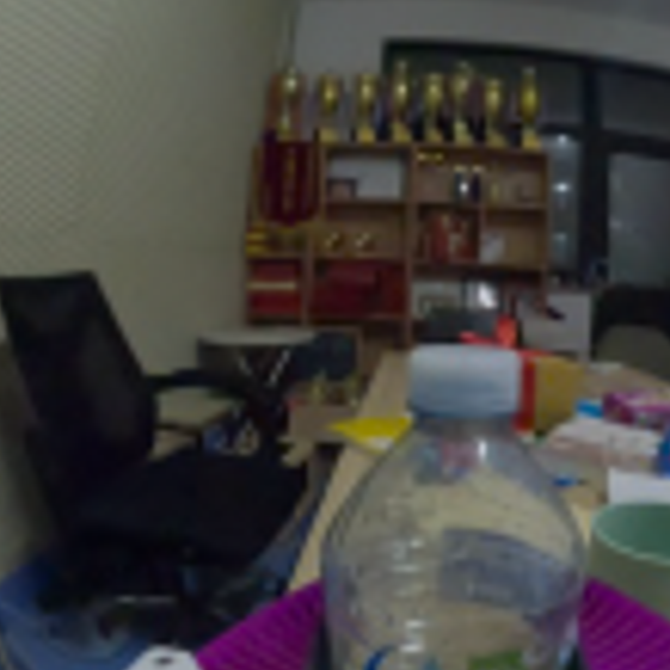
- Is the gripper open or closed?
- Open, with the jaws apart
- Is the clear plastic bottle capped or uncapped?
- Capped
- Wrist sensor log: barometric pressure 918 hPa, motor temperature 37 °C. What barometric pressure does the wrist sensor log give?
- The barometric pressure is 918 hPa.
- Given 0.04m, is the white cap at column 464, row 390 nearer the camera than that?
- no
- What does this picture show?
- A cluttered office with a clear plastic bottle up close, a black office chair on the left, and a wooden shelf topped with gold trophies in the background.
